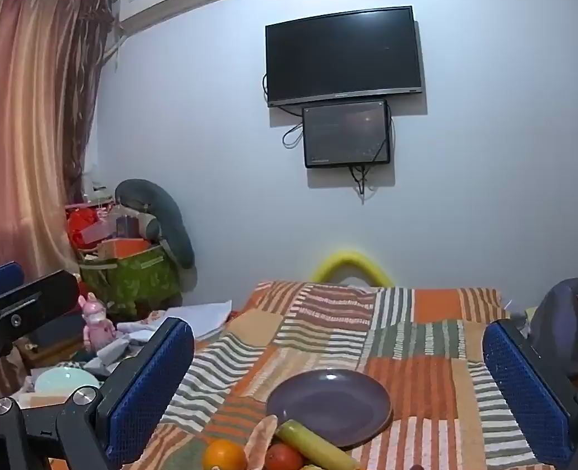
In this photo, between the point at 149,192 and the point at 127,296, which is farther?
the point at 149,192

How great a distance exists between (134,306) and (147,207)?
0.542 metres

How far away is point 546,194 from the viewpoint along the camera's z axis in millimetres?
1254

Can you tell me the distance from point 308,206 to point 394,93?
2.202ft

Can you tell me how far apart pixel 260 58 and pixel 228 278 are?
3.903ft

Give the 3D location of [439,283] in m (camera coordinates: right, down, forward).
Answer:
(0.711, 0.237, 1.511)

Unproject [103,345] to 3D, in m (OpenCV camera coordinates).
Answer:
(-0.662, 0.381, 1.039)

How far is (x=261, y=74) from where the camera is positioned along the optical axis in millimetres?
1623

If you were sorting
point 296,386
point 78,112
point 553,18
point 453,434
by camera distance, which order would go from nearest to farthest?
point 453,434, point 296,386, point 553,18, point 78,112

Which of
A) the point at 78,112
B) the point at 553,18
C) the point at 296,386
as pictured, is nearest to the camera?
the point at 296,386

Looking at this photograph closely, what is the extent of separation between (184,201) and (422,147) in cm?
129.7

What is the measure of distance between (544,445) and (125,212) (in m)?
2.003

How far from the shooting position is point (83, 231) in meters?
1.613

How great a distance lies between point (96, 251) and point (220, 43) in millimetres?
1288

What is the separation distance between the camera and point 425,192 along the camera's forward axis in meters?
1.458

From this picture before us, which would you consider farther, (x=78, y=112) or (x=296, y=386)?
(x=78, y=112)

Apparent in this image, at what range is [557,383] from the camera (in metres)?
0.065

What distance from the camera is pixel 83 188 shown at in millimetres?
1968

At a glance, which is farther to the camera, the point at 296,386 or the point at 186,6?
the point at 186,6

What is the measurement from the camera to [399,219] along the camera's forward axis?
1.522 meters

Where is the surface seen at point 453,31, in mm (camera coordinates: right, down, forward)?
(737, -961, 1269)

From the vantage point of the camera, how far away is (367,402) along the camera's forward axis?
489mm

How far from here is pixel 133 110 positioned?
1941 mm
